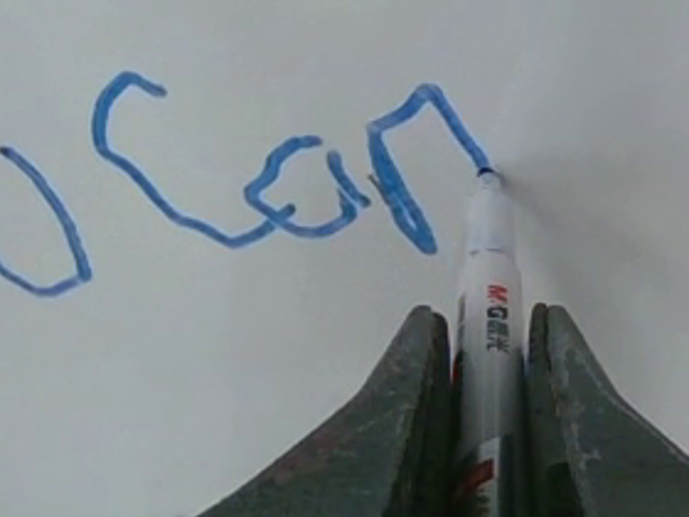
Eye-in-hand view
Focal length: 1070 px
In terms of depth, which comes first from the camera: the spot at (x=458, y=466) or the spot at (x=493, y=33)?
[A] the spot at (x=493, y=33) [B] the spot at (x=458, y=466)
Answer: B
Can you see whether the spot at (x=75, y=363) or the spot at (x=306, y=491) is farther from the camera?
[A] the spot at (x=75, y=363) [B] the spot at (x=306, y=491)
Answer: A
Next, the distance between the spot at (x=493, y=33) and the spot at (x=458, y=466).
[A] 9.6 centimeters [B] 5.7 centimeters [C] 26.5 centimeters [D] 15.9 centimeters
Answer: A
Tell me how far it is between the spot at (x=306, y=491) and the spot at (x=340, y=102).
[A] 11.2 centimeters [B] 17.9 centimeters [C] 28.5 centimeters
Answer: A
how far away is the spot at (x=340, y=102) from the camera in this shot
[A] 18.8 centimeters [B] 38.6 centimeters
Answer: A
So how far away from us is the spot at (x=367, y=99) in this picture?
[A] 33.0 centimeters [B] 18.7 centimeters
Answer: B
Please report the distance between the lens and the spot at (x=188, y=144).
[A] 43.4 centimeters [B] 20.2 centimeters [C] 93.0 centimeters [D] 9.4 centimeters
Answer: B
